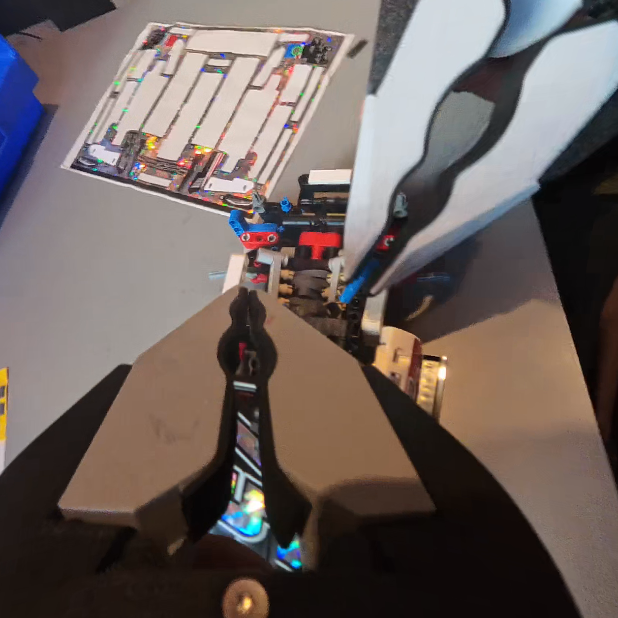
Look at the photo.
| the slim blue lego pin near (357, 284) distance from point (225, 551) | 4.6 inches |
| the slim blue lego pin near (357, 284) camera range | 6.6 inches |
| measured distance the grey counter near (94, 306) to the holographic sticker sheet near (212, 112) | 6.9 inches |
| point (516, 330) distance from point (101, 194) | 12.0 inches |
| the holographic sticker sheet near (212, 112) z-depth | 12.2 inches |
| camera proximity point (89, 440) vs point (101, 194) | point (89, 440) |
